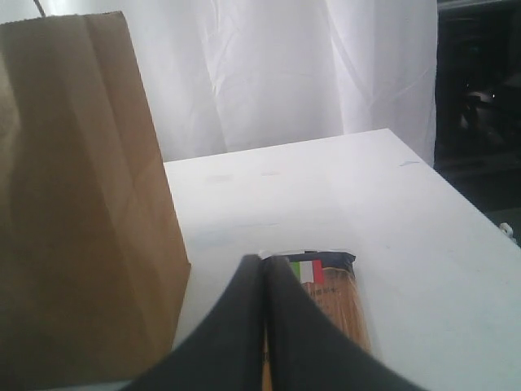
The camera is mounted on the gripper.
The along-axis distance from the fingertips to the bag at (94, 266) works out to thirteen centimetres.
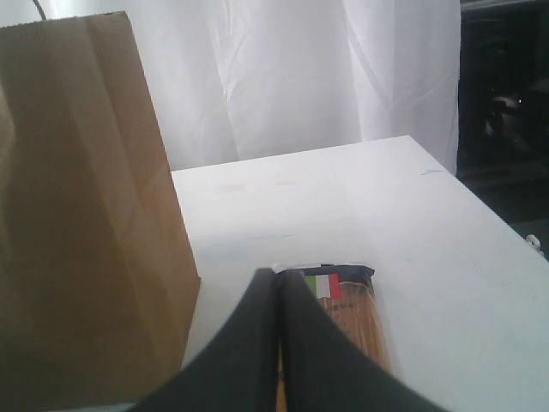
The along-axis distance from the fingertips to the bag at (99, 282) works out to thirteen centimetres.
